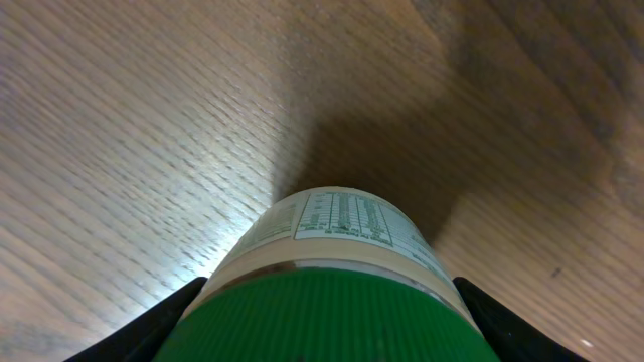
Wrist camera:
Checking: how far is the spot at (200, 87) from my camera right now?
About 12.1 centimetres
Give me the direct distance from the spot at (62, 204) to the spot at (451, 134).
About 15.8 centimetres
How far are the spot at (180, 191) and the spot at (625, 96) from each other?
About 17.3 centimetres
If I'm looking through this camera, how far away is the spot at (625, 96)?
About 11.9 centimetres
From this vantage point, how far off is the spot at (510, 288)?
About 13.8 centimetres
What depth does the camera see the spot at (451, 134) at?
About 12.4 centimetres
